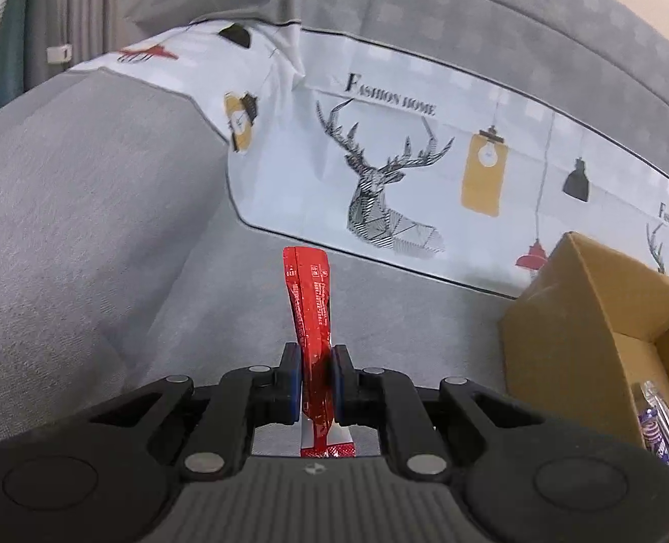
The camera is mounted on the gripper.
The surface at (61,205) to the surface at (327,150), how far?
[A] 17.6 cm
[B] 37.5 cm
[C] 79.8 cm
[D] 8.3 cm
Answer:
B
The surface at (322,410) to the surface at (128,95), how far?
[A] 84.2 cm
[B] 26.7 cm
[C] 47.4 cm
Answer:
B
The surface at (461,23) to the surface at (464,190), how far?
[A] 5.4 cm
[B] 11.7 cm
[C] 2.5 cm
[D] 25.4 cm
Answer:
D
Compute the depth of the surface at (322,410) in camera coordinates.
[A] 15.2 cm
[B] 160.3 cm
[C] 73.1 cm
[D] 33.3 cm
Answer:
A
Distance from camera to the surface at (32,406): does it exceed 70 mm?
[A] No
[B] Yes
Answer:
B
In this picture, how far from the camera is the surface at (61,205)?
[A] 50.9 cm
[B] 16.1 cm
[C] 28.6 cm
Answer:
B
